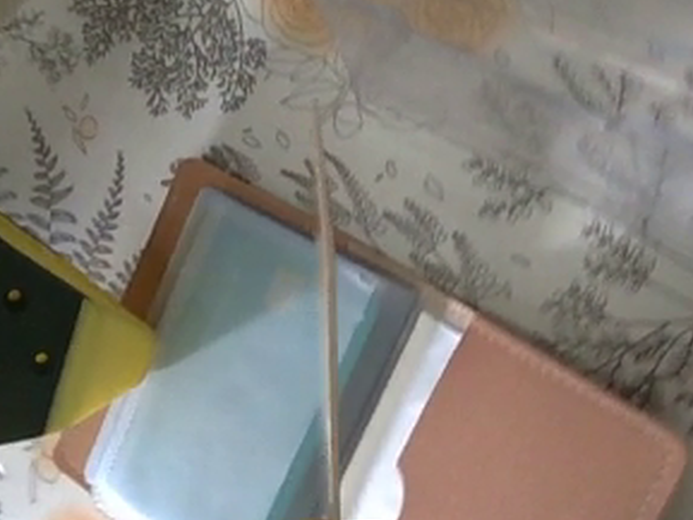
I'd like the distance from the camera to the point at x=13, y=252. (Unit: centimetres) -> 21.6 centimetres
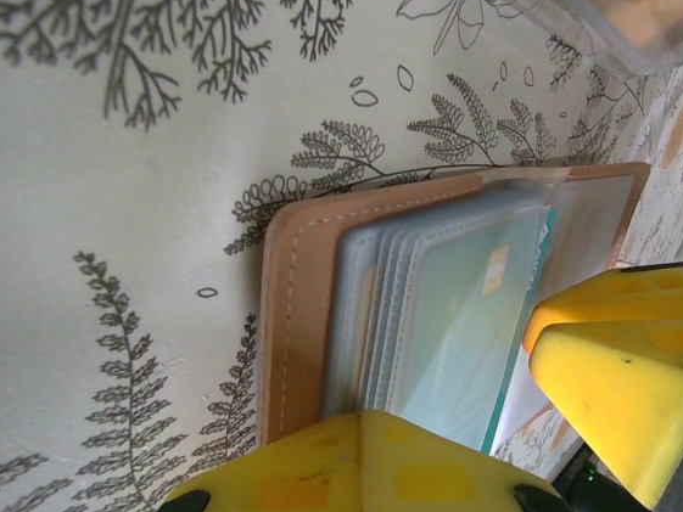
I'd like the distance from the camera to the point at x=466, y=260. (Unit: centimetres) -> 9.3 centimetres
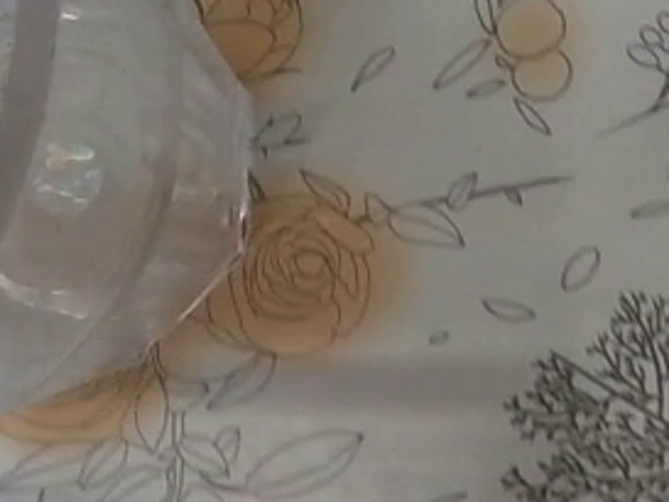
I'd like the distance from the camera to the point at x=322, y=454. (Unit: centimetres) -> 15.1 centimetres
